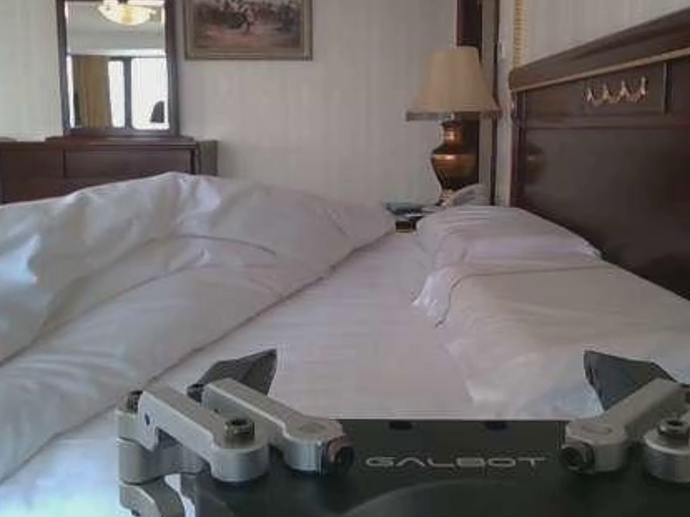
What's the difference between how far pixel (x=216, y=72) is and how far pixel (x=4, y=451) is from the camera?
Options: 11 ft | 21 ft
11 ft
Not the pixel distance, the real one: how far is pixel (x=216, y=72) from the bed @ (x=378, y=328)?
Options: 21 ft | 11 ft
11 ft
The bed @ (x=378, y=328) — depth?
Options: 9 ft | 4 ft
4 ft
At what distance from the camera does pixel (x=587, y=160) appear?
Options: 2 ft | 1 ft | 3 ft | 6 ft
6 ft
Which of pixel (x=135, y=24) or pixel (x=118, y=344) is the shorter distance from the camera?
Options: pixel (x=135, y=24) | pixel (x=118, y=344)
pixel (x=118, y=344)
